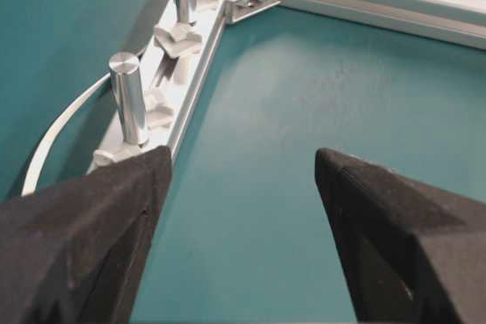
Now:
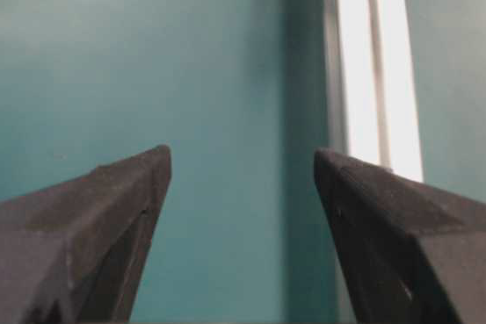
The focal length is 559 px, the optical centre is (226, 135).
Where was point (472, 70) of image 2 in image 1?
out of view
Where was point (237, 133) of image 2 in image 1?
out of view
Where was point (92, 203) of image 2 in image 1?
on the gripper
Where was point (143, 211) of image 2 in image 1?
on the gripper
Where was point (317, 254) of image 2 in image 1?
out of view
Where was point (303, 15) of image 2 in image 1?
out of view
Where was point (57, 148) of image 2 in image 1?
hidden
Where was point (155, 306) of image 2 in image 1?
out of view
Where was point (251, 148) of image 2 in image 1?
out of view
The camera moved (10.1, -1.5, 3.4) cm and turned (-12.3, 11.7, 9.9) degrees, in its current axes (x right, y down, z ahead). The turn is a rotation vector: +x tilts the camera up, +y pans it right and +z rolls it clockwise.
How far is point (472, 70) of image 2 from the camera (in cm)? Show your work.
Match in image 1: out of view, so can't triangulate
Estimated depth ≈ 28.8 cm
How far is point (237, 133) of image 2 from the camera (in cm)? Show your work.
Match in image 1: out of view, so can't triangulate
Estimated depth ≈ 25.3 cm
